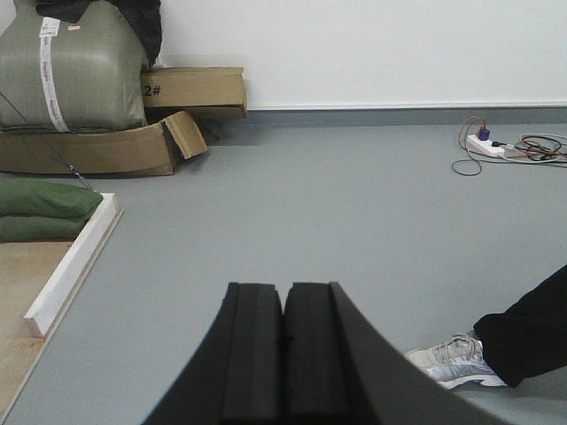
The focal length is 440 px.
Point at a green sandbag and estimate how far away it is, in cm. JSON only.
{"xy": [99, 59], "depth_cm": 184.0}
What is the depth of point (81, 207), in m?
1.561
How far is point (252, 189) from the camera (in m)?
1.946
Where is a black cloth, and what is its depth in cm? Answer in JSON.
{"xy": [524, 338], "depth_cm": 99.2}
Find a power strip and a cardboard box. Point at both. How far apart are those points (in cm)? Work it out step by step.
Power strip: pixel (483, 146), depth: about 220.8 cm
Cardboard box: pixel (205, 92), depth: about 212.2 cm
Offset in the image plane: about 139.0 cm
Depth offset = 220.8 - 212.2 = 8.6 cm
Distance = sqrt(offset in the image plane^2 + depth offset^2) = sqrt(139.0^2 + 8.6^2) = 139.3 cm
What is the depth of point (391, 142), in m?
2.320
